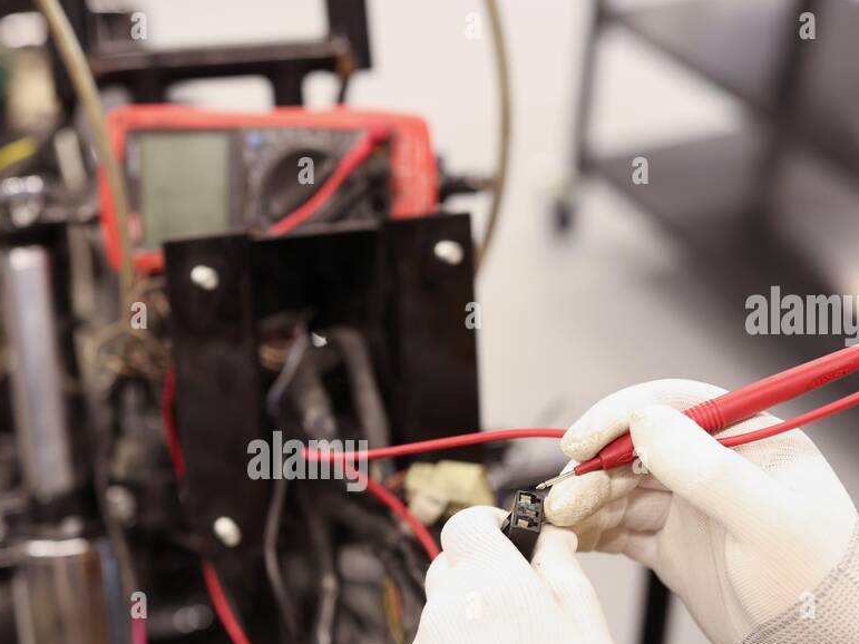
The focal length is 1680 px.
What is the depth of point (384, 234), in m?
0.81
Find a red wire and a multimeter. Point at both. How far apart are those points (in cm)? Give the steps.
Red wire: at (462, 444), depth: about 81.1 cm
Multimeter: at (254, 171), depth: about 87.1 cm
Gap across the image: about 17.6 cm
Depth gap = 87.1 - 81.1 = 6.0 cm
Distance = sqrt(gap across the image^2 + depth gap^2) = sqrt(17.6^2 + 6.0^2) = 18.6 cm
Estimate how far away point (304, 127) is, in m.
0.87
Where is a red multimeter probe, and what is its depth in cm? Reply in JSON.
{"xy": [787, 391], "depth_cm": 74.4}
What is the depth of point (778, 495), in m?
0.74
